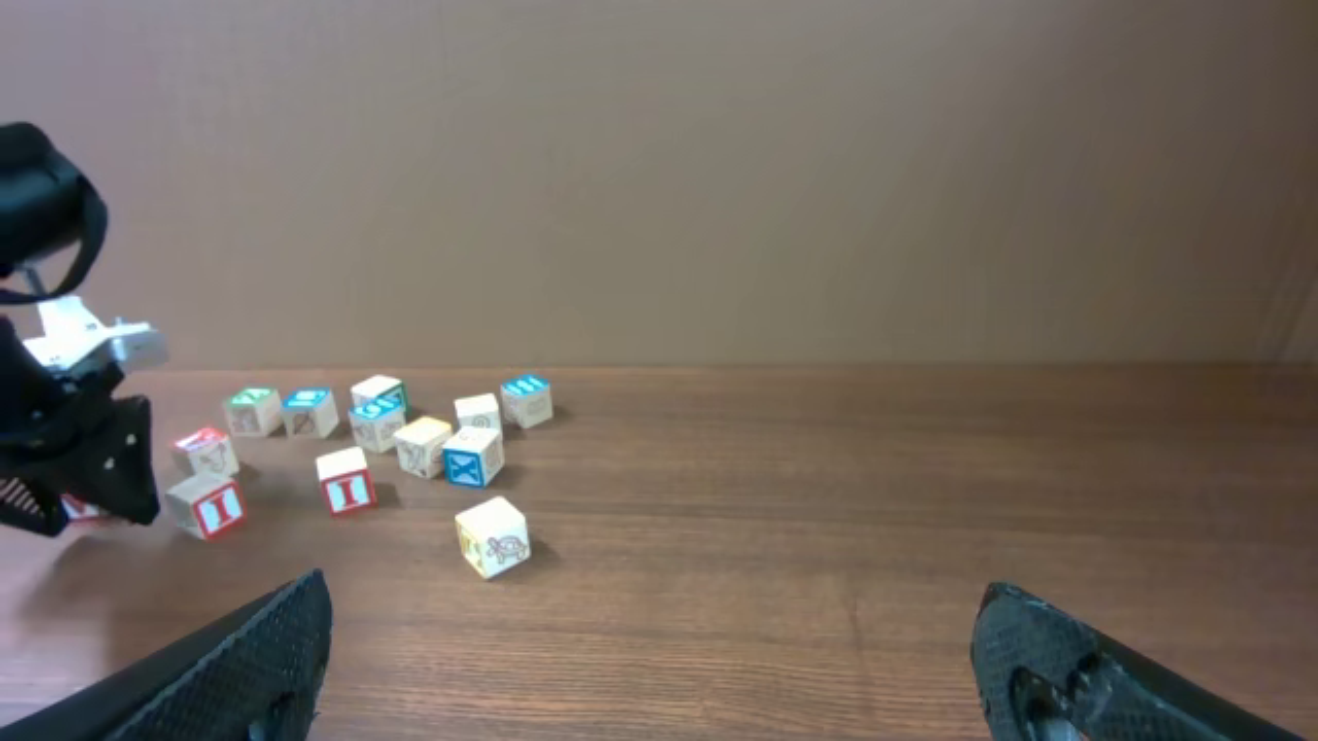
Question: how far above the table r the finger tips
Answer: About 189mm.

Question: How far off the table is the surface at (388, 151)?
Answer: About 203mm.

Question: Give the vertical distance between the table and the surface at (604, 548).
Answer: About 0mm.

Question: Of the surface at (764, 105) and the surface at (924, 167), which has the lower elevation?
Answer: The surface at (924, 167).

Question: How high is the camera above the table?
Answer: About 259mm.

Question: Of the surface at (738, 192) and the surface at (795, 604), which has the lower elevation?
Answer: The surface at (795, 604).

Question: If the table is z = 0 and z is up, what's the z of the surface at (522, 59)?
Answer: About 271mm.

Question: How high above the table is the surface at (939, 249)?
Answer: About 106mm.

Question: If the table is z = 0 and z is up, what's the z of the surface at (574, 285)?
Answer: About 78mm.

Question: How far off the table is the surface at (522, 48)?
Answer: About 279mm.

